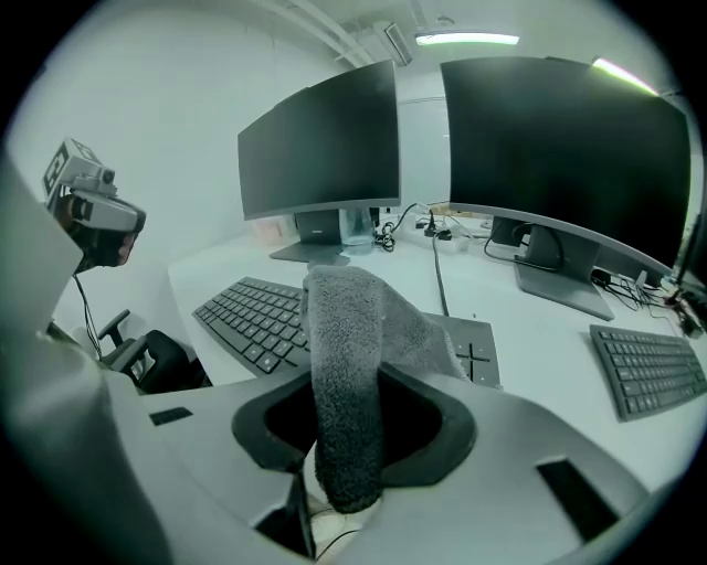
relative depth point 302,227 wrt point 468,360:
41cm
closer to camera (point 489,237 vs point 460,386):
Point 460,386
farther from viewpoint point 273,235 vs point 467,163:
Point 273,235
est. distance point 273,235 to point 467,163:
80cm
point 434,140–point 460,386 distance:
304cm
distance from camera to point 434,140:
190cm
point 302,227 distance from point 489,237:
57cm
